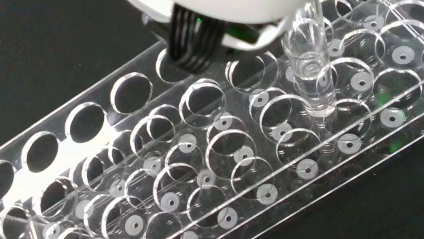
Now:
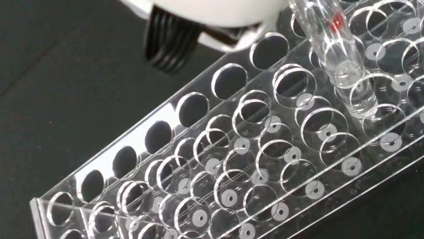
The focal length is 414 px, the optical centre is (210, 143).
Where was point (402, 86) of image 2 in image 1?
[362, 86]
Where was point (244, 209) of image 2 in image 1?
[187, 212]
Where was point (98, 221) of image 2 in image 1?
[7, 227]
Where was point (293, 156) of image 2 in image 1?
[244, 156]
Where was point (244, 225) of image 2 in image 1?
[186, 233]
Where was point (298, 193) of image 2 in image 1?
[250, 196]
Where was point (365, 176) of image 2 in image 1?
[322, 180]
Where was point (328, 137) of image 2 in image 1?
[284, 135]
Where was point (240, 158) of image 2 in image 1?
[185, 157]
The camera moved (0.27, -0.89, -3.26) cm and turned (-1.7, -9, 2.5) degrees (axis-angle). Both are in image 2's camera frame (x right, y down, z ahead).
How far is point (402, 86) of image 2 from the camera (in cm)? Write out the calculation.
Match in image 1: (362, 86)
Lens distortion: small
With the camera's turn undone = (362, 86) rotated by (1.7, 9, -2.5) degrees = (439, 60)
Shift in x = 439 - 402 = 37 px
Pixels from centre = 439 - 210 = 229 px
Depth = (focal length * move right - pixels from centre * move ahead) / shift = (414 * 0.27 - 229 * (-3.26)) / 37 = (111.78 - (-746.54)) / 37 = 858.32 / 37 = 23.2 cm
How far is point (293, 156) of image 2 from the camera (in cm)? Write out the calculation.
Match in image 1: (244, 156)
Lens distortion: small
With the camera's turn undone = (244, 156) rotated by (1.7, 9, -2.5) degrees = (311, 141)
Shift in x = 311 - 293 = 18 px
Pixels from centre = 311 - 210 = 101 px
Depth = (focal length * move right - pixels from centre * move ahead) / shift = (414 * 0.27 - 101 * (-3.26)) / 18 = (111.78 - (-329.26)) / 18 = 441.04 / 18 = 24.5 cm
